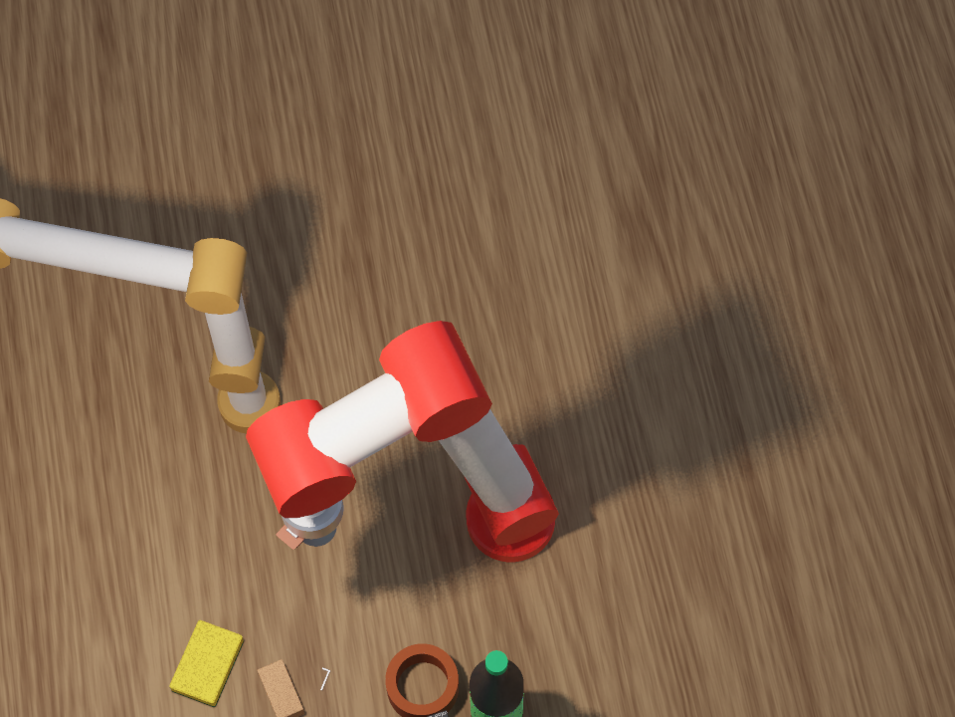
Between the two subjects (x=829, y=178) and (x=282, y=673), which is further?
(x=829, y=178)

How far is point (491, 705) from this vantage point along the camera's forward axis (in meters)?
2.867

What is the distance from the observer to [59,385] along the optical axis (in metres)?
3.279

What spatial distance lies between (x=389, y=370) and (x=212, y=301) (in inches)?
14.51

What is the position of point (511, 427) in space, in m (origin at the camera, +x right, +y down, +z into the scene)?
(0.054, 0.108, 3.243)

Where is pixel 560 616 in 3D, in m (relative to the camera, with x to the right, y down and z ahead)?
(0.125, 0.388, 3.119)

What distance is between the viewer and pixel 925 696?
306.5cm

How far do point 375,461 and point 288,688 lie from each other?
38.7 cm

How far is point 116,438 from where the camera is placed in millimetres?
3242

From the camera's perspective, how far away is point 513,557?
312.9cm

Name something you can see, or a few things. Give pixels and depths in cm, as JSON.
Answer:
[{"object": "bottle", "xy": [496, 687], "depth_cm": 283.9}, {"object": "box", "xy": [281, 690], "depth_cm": 304.7}]

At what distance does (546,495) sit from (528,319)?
1.244 feet

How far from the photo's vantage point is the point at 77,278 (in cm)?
335.5

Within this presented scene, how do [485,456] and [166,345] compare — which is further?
[166,345]

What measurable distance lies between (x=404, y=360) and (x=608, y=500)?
747 millimetres

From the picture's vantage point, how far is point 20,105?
11.437 ft

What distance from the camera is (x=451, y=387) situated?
2516mm

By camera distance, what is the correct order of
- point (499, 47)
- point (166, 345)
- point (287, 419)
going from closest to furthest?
point (287, 419)
point (166, 345)
point (499, 47)
